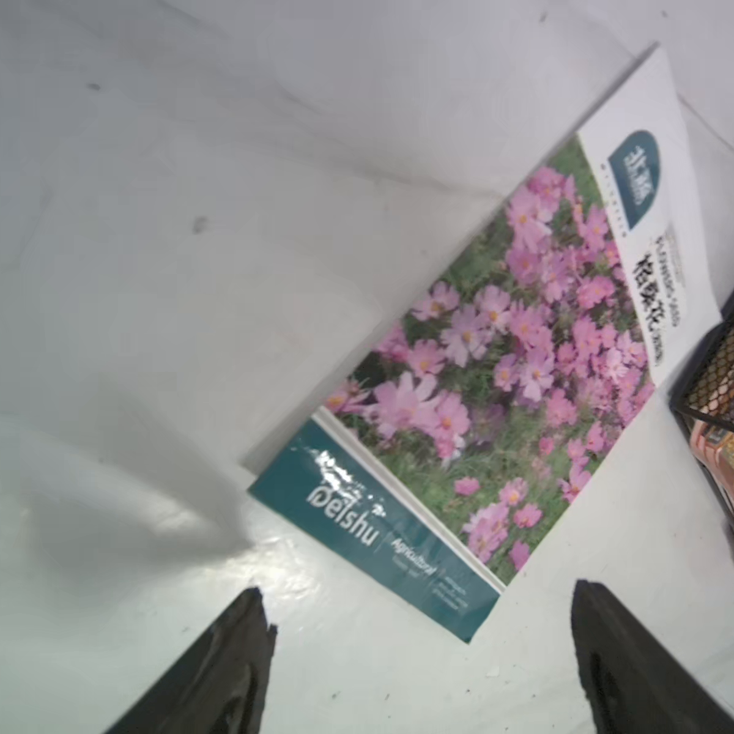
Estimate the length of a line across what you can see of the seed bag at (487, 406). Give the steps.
Real size ≈ 18.0 cm
Edges: (357, 566), (689, 160)
Size in pixels = √((689 − 357)² + (566 − 160)²) = 524 px
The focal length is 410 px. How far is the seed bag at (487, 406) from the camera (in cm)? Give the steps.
Depth = focal length × real size / size in pixels = 410 × 18.0 / 524 = 14.1 cm
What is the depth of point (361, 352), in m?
0.104
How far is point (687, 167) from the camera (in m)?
0.154
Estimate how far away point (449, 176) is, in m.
0.104
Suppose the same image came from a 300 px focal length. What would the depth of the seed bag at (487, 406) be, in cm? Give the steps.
Depth = focal length × real size / size in pixels = 300 × 18.0 / 524 = 10.3 cm
